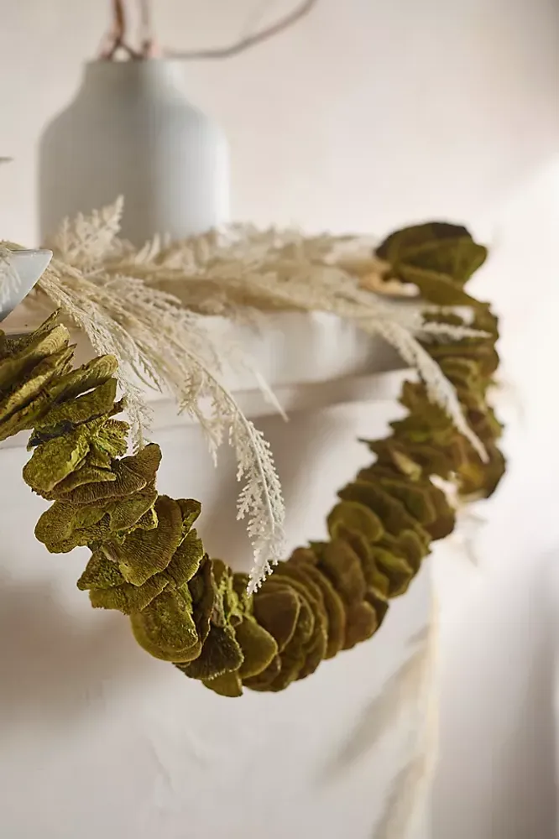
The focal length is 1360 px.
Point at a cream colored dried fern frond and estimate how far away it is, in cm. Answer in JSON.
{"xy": [166, 362], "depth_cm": 89.4}
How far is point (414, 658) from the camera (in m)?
1.23
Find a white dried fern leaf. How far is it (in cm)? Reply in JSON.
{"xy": [309, 289], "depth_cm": 105.5}
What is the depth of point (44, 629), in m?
0.94
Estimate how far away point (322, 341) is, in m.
1.10
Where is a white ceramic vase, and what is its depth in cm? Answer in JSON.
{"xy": [135, 153], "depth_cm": 118.4}
